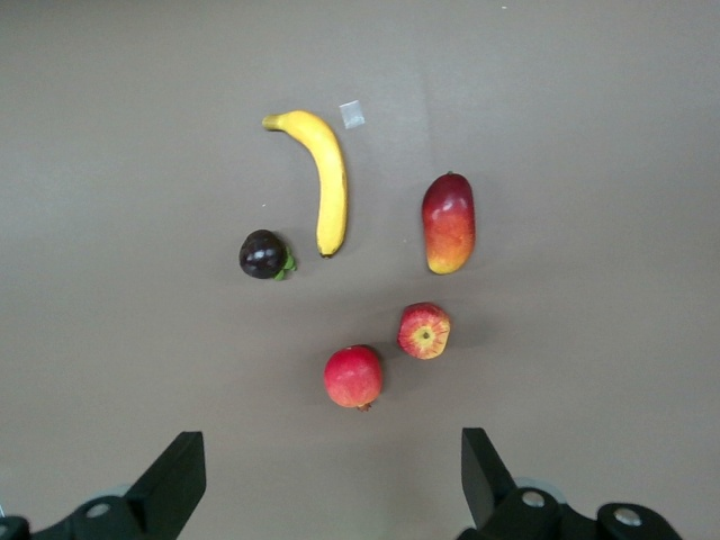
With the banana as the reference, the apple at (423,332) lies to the right in the picture.
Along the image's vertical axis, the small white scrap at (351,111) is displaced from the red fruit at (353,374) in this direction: up.
